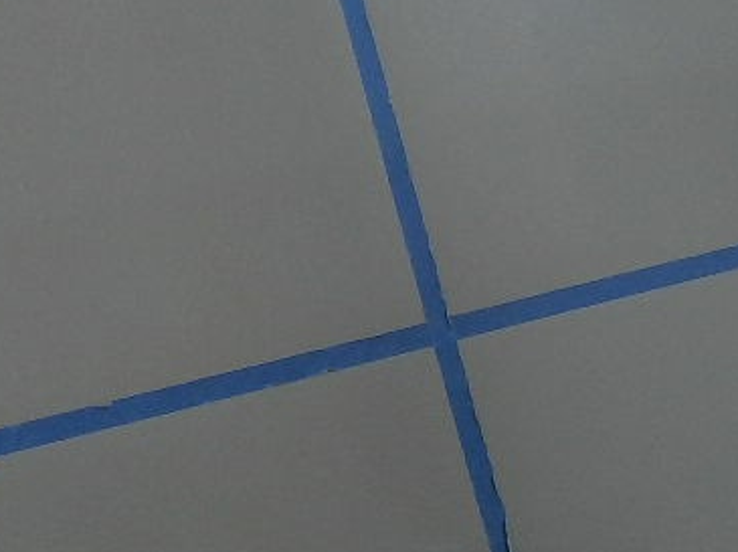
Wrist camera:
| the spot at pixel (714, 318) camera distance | 39.4 centimeters |
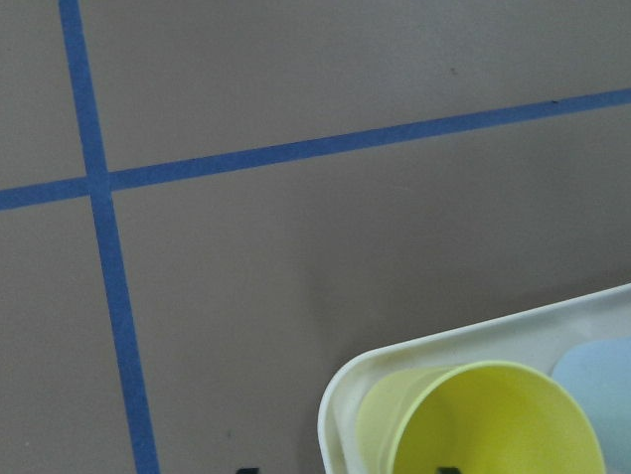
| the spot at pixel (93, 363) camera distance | 21.2 centimeters |
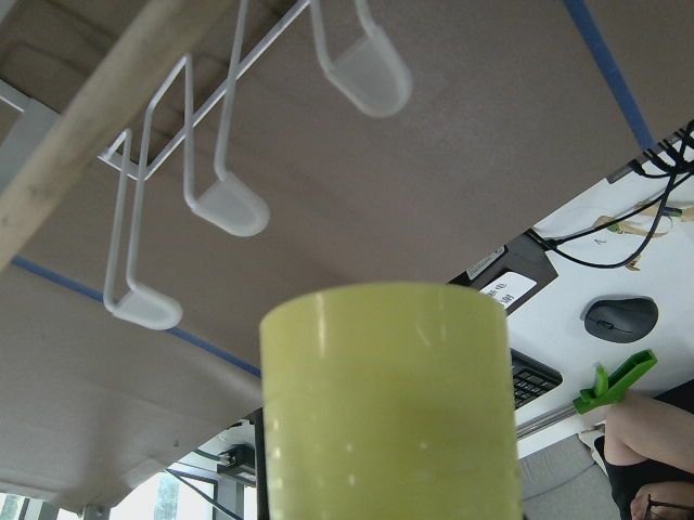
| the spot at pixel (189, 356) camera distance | 48.6 centimeters |
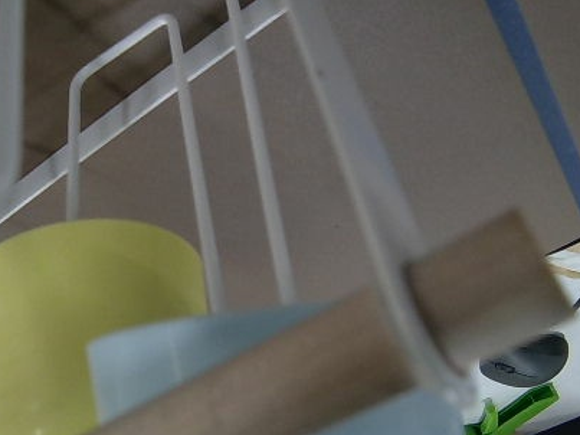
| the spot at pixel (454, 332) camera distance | 7.2 centimeters |
